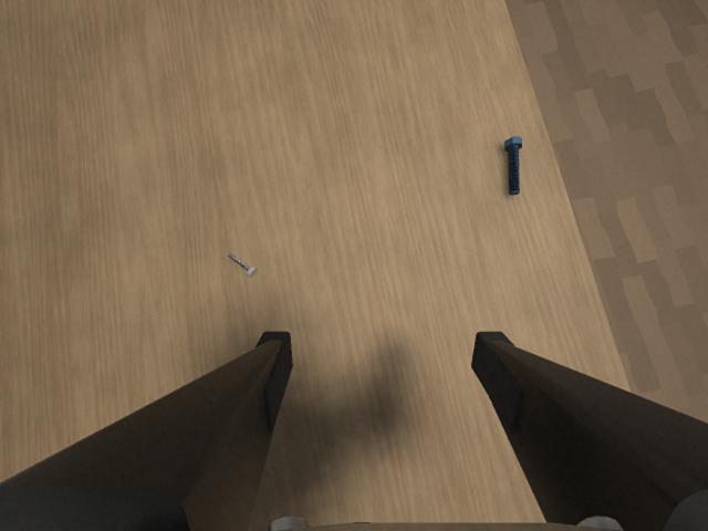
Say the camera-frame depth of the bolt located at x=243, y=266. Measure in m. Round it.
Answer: Approx. 0.18 m
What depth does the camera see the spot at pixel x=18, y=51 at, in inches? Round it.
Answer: Approx. 9 in
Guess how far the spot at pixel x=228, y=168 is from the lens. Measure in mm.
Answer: Approx. 198 mm
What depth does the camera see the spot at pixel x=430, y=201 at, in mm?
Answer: Approx. 184 mm
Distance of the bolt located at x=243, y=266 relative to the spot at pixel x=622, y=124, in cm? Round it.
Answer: Approx. 114 cm
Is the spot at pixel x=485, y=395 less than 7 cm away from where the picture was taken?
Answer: No
